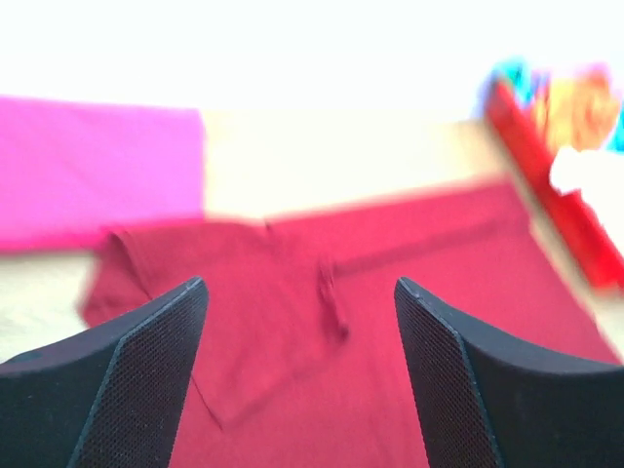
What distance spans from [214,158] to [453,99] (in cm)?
50.2

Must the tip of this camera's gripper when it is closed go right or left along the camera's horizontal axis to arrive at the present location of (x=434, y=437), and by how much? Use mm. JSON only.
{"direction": "right", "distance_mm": 40}

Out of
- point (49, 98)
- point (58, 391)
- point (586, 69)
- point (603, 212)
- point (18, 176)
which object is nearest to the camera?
point (58, 391)

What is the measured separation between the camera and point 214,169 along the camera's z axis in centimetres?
52.1

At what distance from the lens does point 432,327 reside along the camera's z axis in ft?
0.346

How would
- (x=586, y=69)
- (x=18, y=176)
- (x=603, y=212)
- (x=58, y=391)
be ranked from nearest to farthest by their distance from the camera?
(x=58, y=391)
(x=18, y=176)
(x=603, y=212)
(x=586, y=69)

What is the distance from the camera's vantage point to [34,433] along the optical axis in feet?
0.203

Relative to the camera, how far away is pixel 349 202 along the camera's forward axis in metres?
0.556

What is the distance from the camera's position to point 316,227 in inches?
20.03

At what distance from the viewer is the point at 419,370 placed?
0.391 ft

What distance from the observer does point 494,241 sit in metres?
0.596

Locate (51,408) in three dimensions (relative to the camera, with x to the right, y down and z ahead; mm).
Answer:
(-45, 29, 64)

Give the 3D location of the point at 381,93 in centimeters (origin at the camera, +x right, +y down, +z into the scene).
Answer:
(12.3, -26.7, 69.9)

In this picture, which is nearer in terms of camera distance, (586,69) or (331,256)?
(331,256)

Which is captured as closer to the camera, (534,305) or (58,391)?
(58,391)

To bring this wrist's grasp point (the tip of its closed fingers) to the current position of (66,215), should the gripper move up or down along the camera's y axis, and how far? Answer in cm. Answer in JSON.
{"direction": "up", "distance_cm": 4.3}

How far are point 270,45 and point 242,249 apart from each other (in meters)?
0.321

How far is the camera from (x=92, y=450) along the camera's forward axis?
3.00 inches

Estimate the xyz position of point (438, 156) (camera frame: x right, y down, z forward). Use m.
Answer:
(0.217, -0.144, 0.669)

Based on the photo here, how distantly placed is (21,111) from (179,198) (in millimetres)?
215

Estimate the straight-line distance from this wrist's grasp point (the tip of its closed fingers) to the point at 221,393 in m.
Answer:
0.277

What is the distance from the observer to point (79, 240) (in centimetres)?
39.5

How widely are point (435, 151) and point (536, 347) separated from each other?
2.094 ft

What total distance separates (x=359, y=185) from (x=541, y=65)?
0.475m

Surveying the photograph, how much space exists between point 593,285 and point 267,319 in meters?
0.523

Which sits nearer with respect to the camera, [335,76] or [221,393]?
[221,393]

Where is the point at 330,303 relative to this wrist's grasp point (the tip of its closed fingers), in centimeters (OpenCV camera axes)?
(2.5, 5.9, 30.5)
